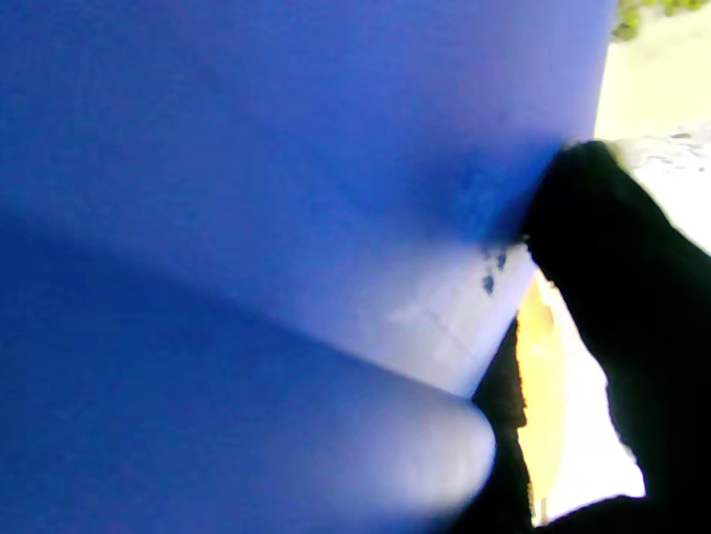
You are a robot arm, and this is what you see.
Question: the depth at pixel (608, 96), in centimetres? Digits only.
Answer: 19.2

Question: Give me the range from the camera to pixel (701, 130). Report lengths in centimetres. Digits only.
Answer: 25.7

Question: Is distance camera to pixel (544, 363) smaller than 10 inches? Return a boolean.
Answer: False

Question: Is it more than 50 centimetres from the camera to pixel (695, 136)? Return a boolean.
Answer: False

